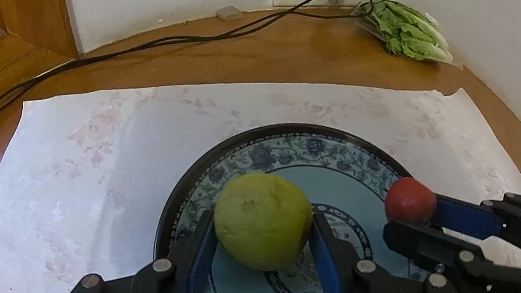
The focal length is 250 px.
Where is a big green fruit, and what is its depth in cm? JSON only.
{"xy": [263, 214], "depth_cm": 9.3}
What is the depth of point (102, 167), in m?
0.149
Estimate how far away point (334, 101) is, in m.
0.231
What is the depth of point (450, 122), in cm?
24.3
